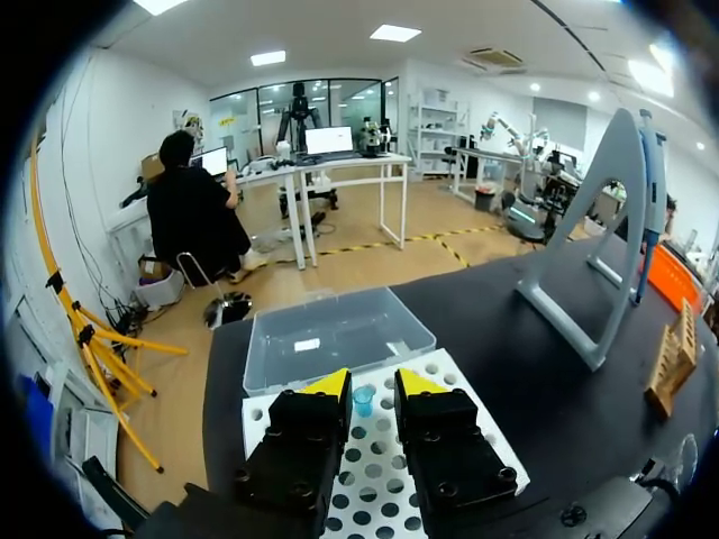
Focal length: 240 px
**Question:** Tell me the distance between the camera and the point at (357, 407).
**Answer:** 0.11 m

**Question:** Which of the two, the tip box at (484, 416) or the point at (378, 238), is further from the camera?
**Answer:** the point at (378, 238)

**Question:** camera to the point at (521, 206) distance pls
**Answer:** 2.28 m

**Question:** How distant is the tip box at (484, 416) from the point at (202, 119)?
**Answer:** 5.41 m

